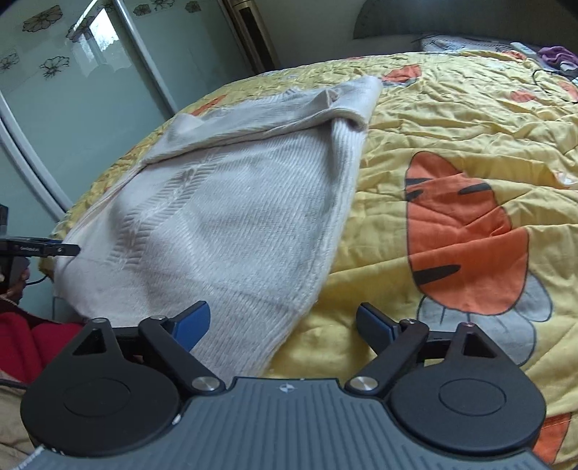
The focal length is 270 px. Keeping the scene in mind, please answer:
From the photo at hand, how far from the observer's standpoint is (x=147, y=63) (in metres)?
0.918

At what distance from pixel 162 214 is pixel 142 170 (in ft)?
0.826

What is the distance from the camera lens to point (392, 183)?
21.4cm

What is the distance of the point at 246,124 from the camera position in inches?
14.72

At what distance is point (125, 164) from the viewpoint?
23.62 inches

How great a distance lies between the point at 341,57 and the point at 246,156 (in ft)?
4.633

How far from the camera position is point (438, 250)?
0.478ft

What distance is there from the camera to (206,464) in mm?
33

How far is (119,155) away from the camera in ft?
3.145

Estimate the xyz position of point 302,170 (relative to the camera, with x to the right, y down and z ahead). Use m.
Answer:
(0.018, -0.071, 0.262)

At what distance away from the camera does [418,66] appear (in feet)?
1.541

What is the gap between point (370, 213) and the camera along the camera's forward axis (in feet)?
0.640

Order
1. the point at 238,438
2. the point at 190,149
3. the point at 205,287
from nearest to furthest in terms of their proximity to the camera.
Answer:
1. the point at 238,438
2. the point at 205,287
3. the point at 190,149

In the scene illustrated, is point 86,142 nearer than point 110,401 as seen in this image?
No

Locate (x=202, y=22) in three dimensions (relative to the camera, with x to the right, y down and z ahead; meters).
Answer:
(-0.484, -1.271, 1.119)

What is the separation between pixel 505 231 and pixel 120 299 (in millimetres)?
325

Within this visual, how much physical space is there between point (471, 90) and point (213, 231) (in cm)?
44.8

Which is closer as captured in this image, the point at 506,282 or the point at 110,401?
the point at 110,401

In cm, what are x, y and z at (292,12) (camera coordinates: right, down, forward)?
(4.3, -132.5, 113.3)

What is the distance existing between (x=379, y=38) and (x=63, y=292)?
1.684m

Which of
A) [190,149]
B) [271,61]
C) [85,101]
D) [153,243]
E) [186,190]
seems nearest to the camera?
[153,243]

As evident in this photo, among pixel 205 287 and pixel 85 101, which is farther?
pixel 85 101

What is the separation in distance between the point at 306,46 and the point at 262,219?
1.570 metres
